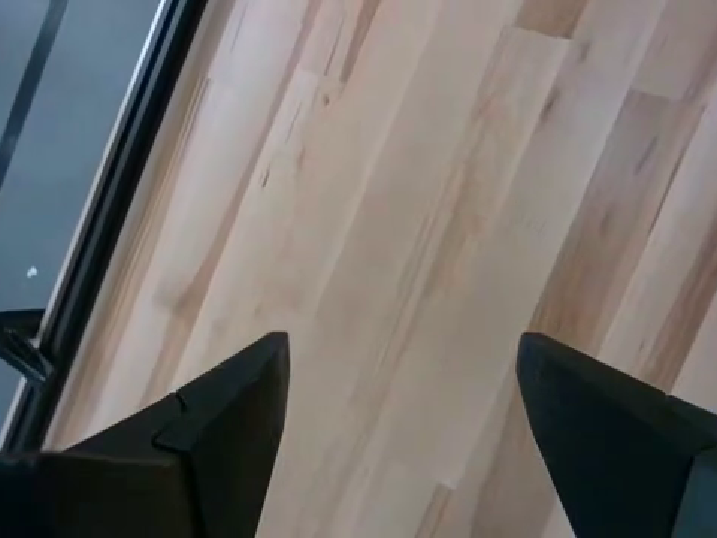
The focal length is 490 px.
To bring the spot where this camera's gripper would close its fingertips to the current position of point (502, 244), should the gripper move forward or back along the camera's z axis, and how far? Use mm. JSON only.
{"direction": "forward", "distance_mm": 204}

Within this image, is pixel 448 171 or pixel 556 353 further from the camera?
pixel 448 171

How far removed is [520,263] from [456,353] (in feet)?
0.235

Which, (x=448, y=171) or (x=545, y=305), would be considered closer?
(x=545, y=305)

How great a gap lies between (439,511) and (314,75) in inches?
12.51

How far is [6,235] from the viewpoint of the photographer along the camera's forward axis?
62.17 inches

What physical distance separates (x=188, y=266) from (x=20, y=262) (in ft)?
4.956

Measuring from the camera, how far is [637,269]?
0.946 feet

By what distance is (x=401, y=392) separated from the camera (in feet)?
1.071

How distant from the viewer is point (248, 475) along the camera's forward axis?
80 millimetres

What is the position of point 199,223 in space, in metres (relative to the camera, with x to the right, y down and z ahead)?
(-0.124, -0.035, 0.380)

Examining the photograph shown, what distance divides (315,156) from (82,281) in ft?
0.718

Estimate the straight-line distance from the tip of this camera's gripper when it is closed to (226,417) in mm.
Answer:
51

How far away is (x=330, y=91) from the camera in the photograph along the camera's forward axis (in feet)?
1.163

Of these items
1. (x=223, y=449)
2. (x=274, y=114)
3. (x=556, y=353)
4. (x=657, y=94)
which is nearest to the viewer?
(x=223, y=449)

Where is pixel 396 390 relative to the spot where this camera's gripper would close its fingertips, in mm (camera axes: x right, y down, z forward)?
(13, 63, 218)

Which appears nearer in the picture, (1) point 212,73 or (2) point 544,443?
(2) point 544,443

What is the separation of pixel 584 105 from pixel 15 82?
1.882 meters

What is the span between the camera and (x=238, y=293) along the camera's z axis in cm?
36.7

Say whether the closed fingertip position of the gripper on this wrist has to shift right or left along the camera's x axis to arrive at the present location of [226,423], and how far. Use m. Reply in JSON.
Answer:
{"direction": "left", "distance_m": 0.031}

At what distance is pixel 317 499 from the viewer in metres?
0.339

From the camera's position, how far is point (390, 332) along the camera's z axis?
1.086 feet

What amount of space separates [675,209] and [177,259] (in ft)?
1.145

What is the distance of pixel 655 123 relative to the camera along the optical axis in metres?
0.290

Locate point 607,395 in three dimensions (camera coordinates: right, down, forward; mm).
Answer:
(39, 20, 73)

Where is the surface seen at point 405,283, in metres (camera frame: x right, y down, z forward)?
(0.032, 0.010, 0.330)

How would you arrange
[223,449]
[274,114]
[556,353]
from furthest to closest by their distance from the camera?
1. [274,114]
2. [556,353]
3. [223,449]
